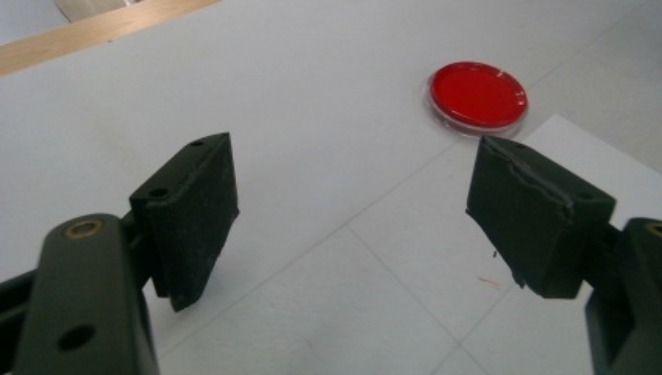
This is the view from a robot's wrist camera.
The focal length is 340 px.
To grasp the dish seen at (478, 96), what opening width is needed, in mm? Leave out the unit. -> 77
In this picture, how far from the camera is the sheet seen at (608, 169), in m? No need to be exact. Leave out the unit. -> 0.25
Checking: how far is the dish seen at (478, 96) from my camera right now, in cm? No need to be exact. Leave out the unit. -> 27
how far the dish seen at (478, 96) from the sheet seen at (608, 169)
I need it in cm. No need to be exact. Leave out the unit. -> 11
